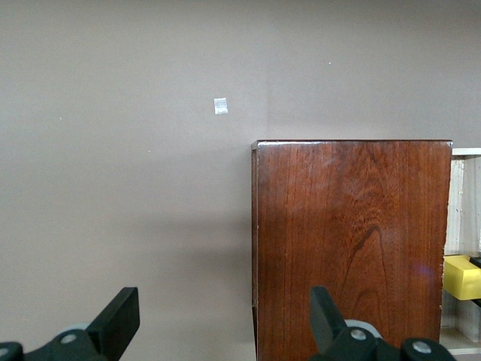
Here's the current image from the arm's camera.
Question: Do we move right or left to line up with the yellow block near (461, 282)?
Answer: Right

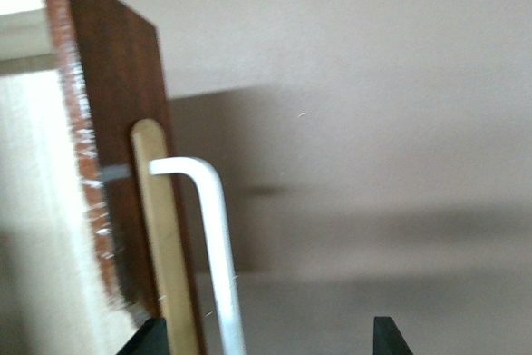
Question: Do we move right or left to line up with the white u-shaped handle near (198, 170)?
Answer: Left

